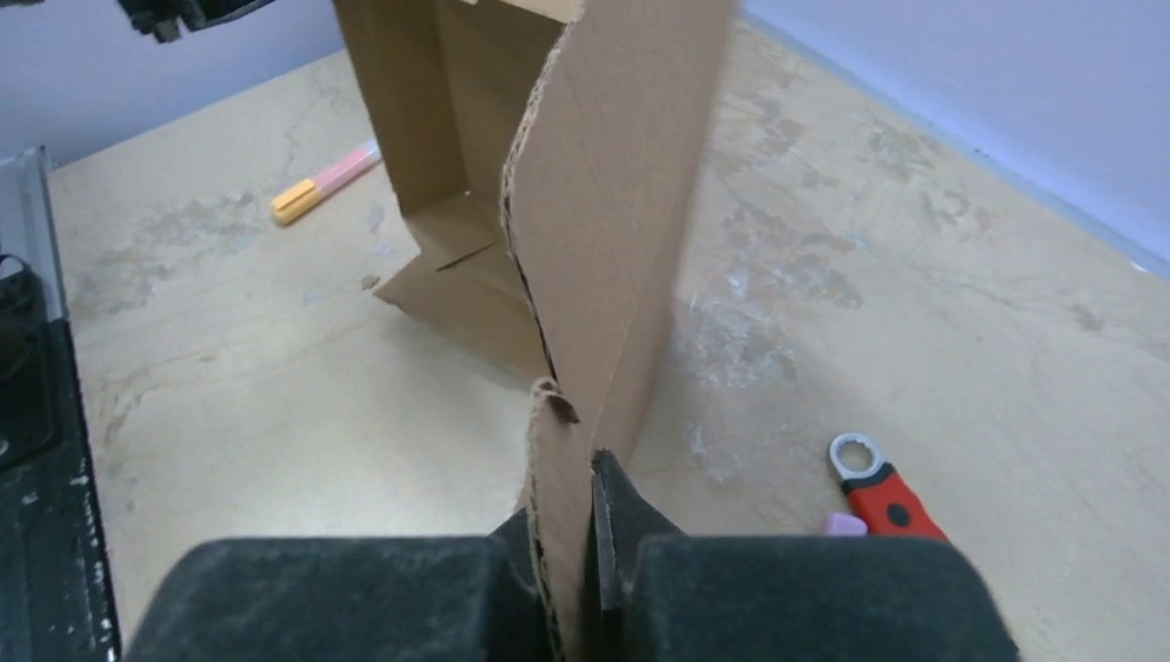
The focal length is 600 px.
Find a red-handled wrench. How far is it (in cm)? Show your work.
Position in the image: (883, 502)
Edges: (857, 515), (902, 481)
Apparent size = √((902 − 857)² + (515 − 481)²) = 56 px
True size ≈ 3.4 cm
Depth = focal length × true size ÷ apparent size = 600 × 3.4 ÷ 56 = 36.4 cm
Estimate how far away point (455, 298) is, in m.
0.45
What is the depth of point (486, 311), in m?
0.44
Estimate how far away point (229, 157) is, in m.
0.60
